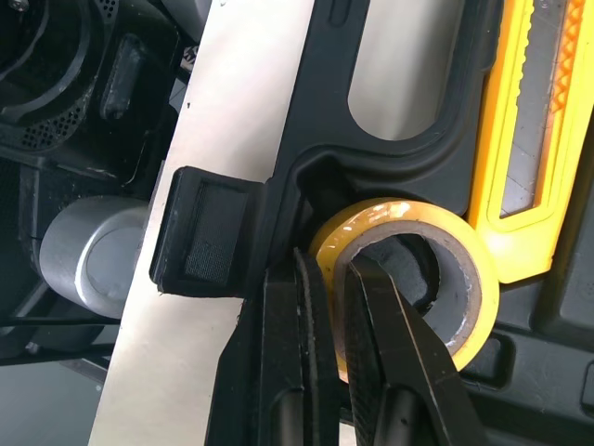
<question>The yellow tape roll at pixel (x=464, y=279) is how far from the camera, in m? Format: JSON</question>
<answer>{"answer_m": 0.093}</answer>
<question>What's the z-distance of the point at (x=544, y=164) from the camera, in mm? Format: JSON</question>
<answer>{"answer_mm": 97}</answer>
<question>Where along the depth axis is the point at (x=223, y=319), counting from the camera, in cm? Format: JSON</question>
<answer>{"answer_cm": 11.7}</answer>
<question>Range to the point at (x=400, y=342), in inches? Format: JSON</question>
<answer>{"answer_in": 2.5}</answer>
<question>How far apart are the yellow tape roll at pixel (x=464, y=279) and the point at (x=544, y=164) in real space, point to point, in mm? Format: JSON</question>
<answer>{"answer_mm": 39}</answer>
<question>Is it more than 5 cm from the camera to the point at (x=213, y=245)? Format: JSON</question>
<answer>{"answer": true}</answer>
